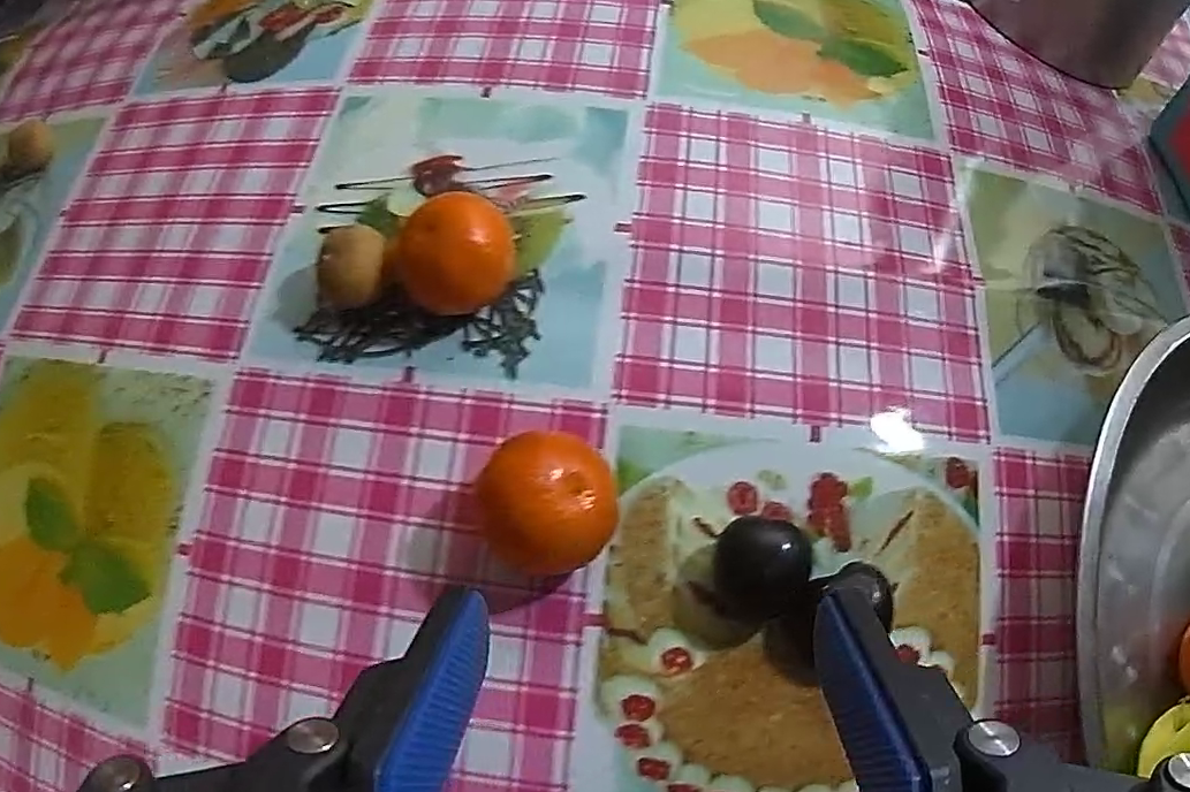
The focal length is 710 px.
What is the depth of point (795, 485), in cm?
20.1
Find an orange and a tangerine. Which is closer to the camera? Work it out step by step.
Orange: pixel (546, 497), depth ~ 16.5 cm
Tangerine: pixel (456, 248), depth ~ 18.9 cm
Compare the depths: 16.5 < 18.9
Answer: orange
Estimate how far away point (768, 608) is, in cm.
17.5
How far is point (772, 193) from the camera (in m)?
0.238
